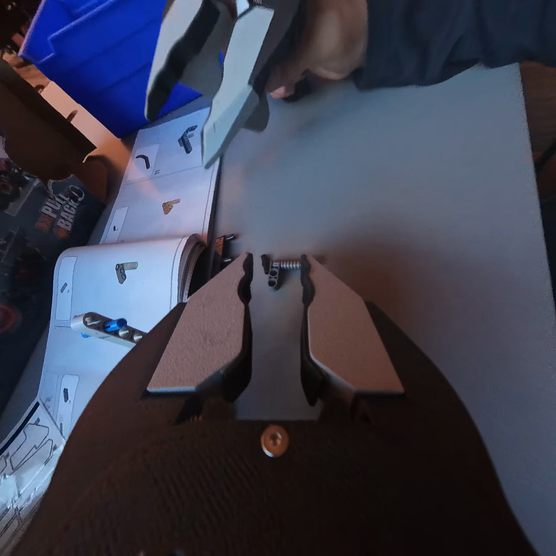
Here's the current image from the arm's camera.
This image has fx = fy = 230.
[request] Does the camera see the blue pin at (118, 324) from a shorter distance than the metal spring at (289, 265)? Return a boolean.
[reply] true
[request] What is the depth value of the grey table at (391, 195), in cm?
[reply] I'd say 17.9 centimeters.
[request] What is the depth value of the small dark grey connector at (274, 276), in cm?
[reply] Somewhere near 17.2 centimeters.
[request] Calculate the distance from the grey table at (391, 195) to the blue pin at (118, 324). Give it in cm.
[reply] 19.4 centimeters or so.
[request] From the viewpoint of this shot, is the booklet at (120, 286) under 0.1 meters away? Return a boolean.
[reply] false
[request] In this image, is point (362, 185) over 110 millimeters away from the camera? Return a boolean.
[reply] true
